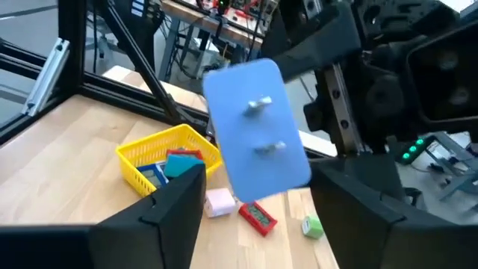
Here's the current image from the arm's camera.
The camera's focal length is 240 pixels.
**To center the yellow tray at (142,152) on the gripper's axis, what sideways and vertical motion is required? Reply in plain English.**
The alignment correction needed for the yellow tray at (142,152) in the gripper's frame is 17.1 cm left and 11.7 cm down.

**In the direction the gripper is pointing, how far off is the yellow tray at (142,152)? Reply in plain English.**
The remaining forward travel before the fingers are even with the yellow tray at (142,152) is 27.1 cm.

